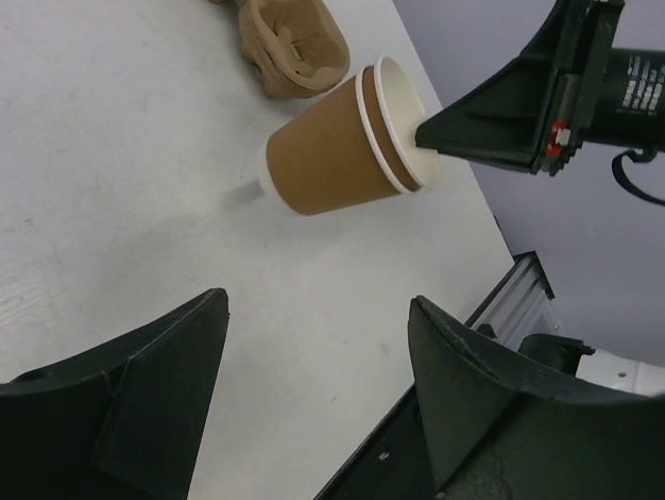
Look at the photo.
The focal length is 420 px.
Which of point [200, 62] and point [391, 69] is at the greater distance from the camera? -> point [200, 62]
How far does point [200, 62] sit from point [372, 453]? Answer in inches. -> 16.7
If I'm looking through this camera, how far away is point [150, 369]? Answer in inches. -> 3.5
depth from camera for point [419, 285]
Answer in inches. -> 20.7
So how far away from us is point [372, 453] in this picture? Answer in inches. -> 16.8
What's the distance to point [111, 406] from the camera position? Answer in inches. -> 2.9
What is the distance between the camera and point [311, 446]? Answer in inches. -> 15.2
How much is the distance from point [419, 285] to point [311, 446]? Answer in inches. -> 9.2
